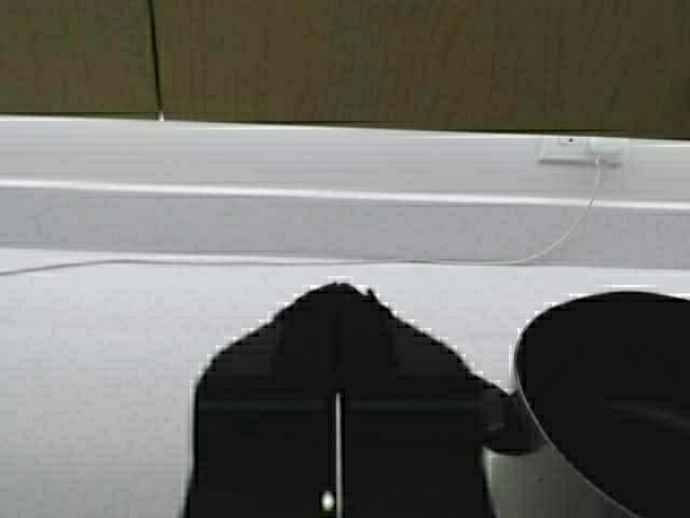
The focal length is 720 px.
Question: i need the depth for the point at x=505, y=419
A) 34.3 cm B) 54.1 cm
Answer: B

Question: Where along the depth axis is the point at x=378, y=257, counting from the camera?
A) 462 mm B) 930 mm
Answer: B

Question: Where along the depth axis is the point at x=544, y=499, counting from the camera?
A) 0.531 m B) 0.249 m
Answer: A

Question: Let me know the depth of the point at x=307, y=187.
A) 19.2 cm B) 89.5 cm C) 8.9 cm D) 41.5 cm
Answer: B

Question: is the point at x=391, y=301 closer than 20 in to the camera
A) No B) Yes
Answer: A

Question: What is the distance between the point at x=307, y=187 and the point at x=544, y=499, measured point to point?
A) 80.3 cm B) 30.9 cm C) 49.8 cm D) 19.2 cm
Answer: C

